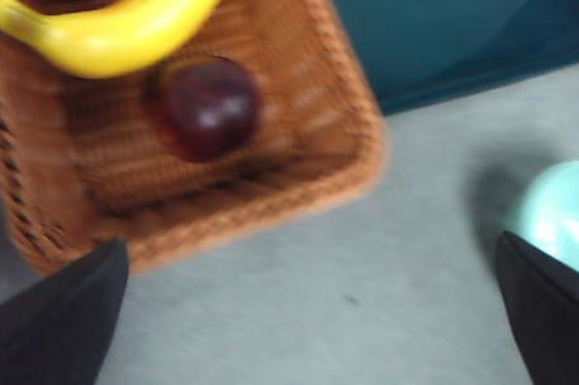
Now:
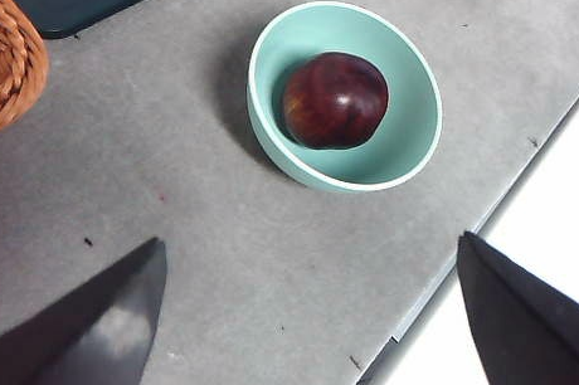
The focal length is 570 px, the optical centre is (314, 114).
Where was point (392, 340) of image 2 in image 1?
out of view
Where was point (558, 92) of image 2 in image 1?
out of view
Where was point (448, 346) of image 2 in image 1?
out of view
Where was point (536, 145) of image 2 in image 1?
out of view
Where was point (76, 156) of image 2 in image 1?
[357, 224]
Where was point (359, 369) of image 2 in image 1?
out of view
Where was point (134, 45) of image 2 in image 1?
[417, 143]
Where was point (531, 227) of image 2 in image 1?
out of view
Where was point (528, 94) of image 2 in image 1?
out of view
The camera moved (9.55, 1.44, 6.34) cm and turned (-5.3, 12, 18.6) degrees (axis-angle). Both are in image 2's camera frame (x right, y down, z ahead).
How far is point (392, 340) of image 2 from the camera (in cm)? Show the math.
Same point in image 1: out of view, so can't triangulate
Depth ~ 33.4 cm
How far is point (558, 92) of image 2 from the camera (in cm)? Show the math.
Same point in image 1: out of view, so can't triangulate
Depth ~ 46.8 cm
